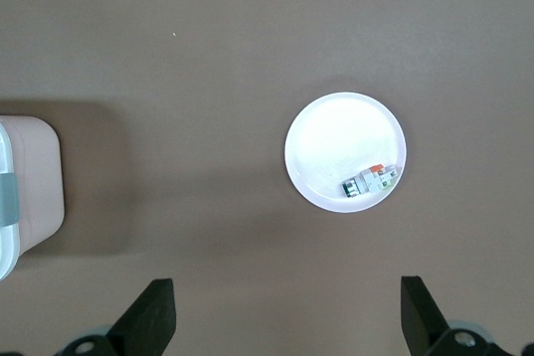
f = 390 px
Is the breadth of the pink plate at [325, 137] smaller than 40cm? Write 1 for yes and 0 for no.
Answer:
1
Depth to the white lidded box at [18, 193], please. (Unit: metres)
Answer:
Around 0.478m.
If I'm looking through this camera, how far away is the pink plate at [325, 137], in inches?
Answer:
It's roughly 23.5in from the lens.
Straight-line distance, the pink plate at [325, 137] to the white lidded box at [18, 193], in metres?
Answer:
~0.413m
